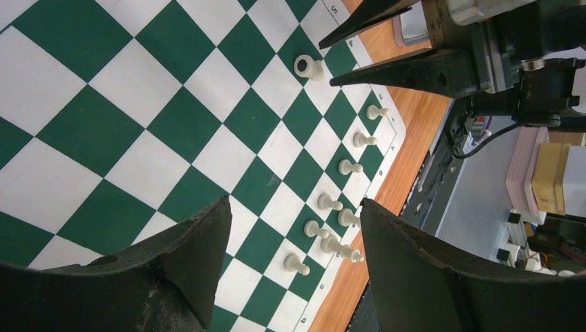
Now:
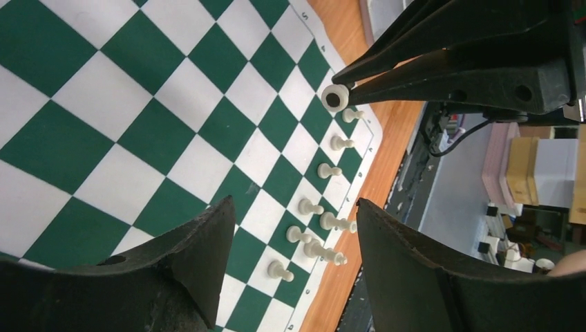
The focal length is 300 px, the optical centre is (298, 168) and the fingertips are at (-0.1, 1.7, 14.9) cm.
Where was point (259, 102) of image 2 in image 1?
[284, 94]
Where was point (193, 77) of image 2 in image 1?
[221, 68]
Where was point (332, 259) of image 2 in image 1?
[348, 255]
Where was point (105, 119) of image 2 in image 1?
[136, 105]
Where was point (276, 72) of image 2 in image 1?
[302, 65]
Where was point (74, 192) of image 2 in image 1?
[105, 175]
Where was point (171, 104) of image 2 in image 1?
[199, 94]
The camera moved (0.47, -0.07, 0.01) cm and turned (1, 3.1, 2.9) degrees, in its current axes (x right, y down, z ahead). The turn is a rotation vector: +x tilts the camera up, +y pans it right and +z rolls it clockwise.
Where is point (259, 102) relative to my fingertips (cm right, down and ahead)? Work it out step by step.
In image 1: (284, 94)
Lens distortion: small
With the camera's turn undone = (284, 94) rotated by (-1, -3.1, -2.9) degrees = (264, 100)
Parallax in x = 264 - 259 = 5 px, too small to triangulate
Depth: about 24.9 cm
Right of the camera = (x - centre x) * depth / focal length = (259 - 298) * 24.9 / 300 = -3.2 cm
Down from the camera = (y - centre y) * depth / focal length = (102 - 168) * 24.9 / 300 = -5.5 cm
Offset = (right, down, depth) - fingertips = (-3.2, -5.5, 24.9) - (-0.1, 1.7, 14.9) = (-3.1, -7.2, 10.0) cm
Between the fingers? no
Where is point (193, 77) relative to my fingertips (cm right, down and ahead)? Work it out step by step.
In image 1: (221, 68)
Lens distortion: small
With the camera's turn undone = (221, 68) rotated by (-1, -3.1, -2.9) degrees = (199, 77)
Parallax in x = 199 - 193 = 6 px, too small to triangulate
Depth: about 20.7 cm
Right of the camera = (x - centre x) * depth / focal length = (193 - 298) * 20.7 / 300 = -7.2 cm
Down from the camera = (y - centre y) * depth / focal length = (77 - 168) * 20.7 / 300 = -6.3 cm
Offset = (right, down, depth) - fingertips = (-7.2, -6.3, 20.7) - (-0.1, 1.7, 14.9) = (-7.1, -8.0, 5.8) cm
Between the fingers? no
